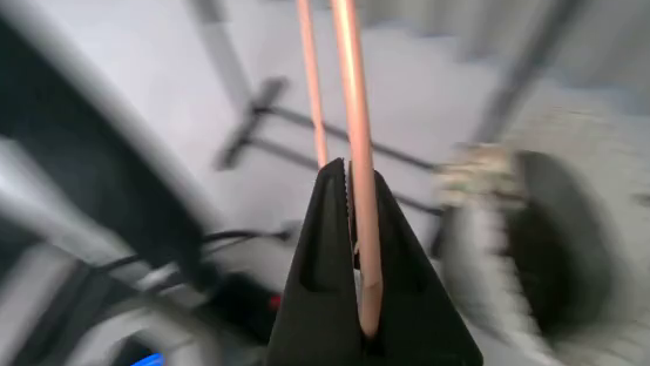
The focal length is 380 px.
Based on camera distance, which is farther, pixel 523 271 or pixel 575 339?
pixel 523 271

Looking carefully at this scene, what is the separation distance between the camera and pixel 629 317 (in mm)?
679

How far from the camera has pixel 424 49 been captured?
4.734ft

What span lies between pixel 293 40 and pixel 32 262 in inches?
50.32

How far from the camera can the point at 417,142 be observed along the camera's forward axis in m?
1.289

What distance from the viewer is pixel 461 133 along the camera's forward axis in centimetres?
129.4

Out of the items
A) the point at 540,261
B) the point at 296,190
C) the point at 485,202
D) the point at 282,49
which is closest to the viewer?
the point at 485,202

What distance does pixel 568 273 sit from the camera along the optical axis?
95.6 cm

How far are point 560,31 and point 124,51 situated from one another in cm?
161.4

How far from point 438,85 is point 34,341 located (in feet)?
4.351

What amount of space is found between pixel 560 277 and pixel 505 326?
356 millimetres

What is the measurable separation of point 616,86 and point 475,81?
1.522ft

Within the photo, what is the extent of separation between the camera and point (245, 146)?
1.318 m

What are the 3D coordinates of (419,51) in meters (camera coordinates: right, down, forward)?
(0.356, -0.500, 1.442)

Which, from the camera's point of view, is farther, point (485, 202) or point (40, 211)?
point (40, 211)

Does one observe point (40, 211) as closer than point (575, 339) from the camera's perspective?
No

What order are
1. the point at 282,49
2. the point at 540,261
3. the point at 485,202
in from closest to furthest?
the point at 485,202 < the point at 540,261 < the point at 282,49

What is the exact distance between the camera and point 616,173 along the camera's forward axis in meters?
0.778

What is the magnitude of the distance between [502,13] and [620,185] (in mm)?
718

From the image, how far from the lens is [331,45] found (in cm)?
146.2

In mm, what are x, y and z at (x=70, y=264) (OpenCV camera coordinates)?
(-287, 92, 417)

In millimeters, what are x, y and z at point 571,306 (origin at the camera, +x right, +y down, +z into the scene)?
(583, 293, 901)

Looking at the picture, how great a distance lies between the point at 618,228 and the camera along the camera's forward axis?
0.794m
